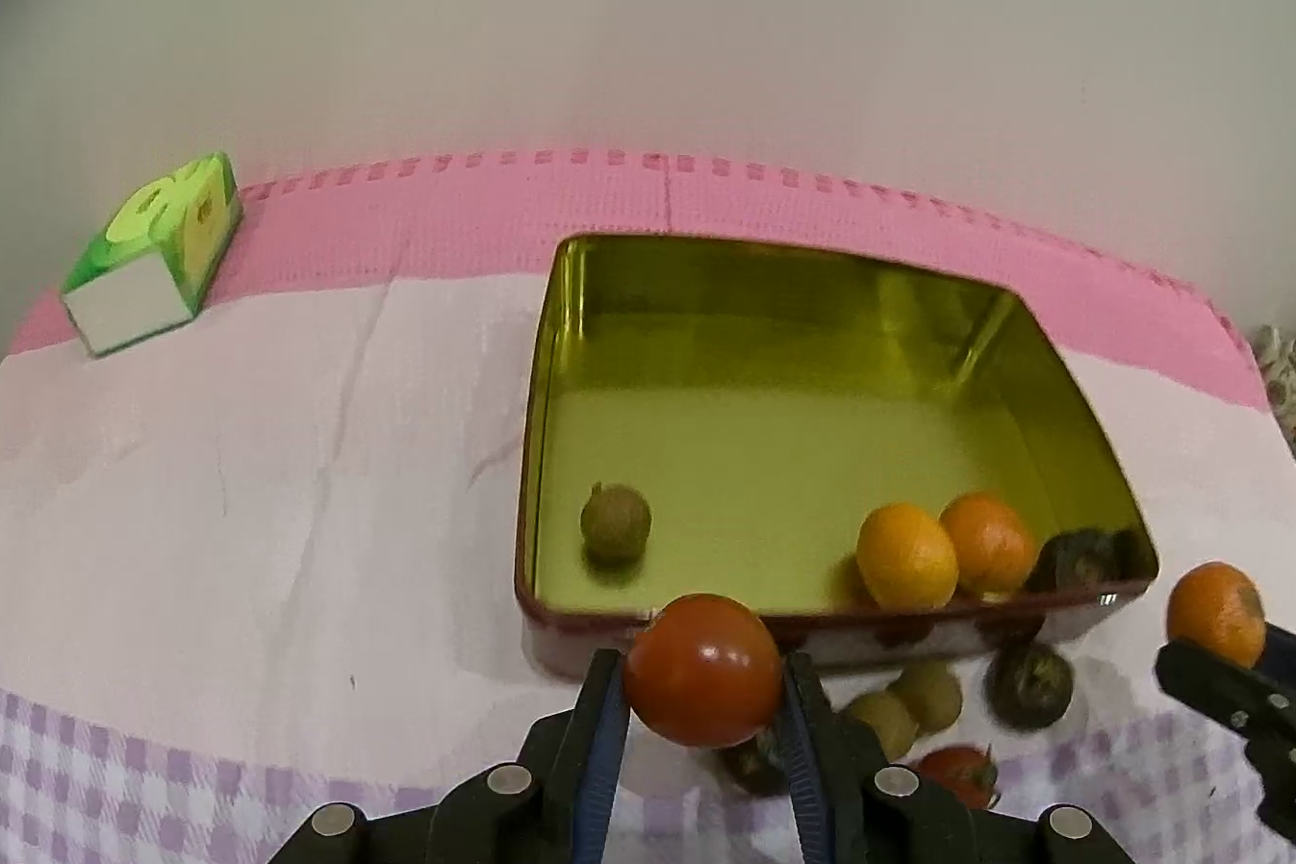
To crop the blemished orange located at 907,559 out of this picture while leaving the round glossy red tomato-like fruit located at 704,672 in, which edge, left or right, should the crop come from?
A) right B) left
=> A) right
If this photo were rotated a quarter turn clockwise, would the blemished orange located at 907,559 end up above or below the round glossy red tomato-like fruit located at 704,672?
A) above B) below
=> B) below
